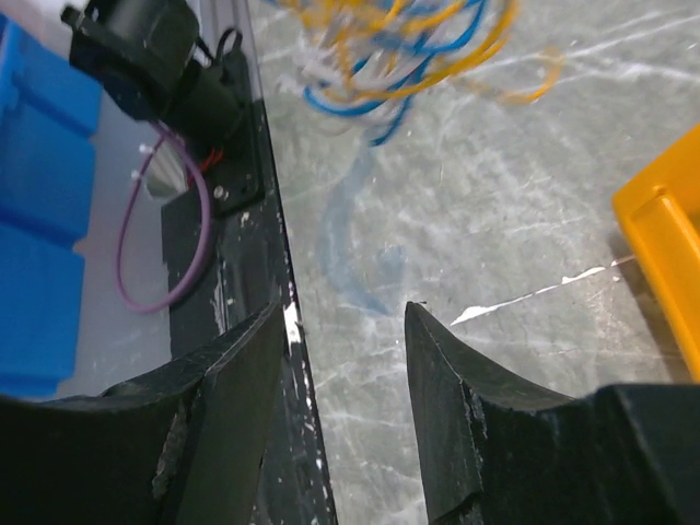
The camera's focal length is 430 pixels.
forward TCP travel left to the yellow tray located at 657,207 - 6.5 cm
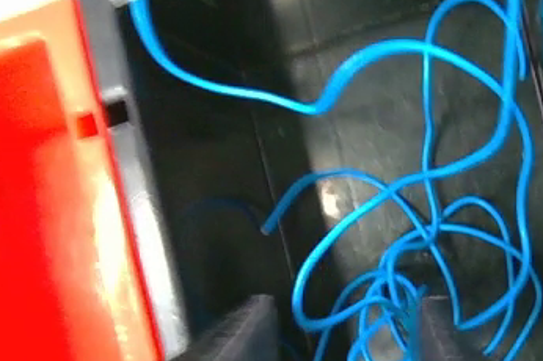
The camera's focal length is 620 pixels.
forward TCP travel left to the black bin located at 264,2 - 7.4 cm
